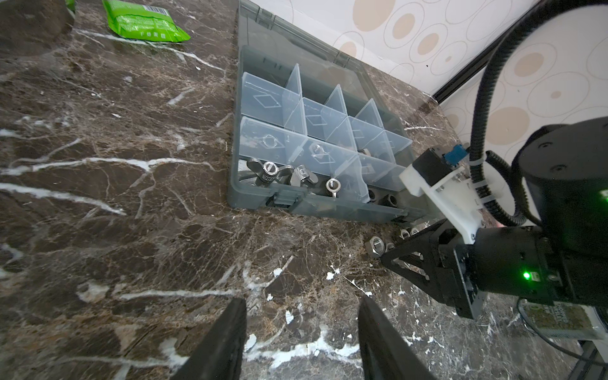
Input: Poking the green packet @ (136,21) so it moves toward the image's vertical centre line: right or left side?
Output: left
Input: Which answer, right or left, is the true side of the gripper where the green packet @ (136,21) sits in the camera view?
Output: left
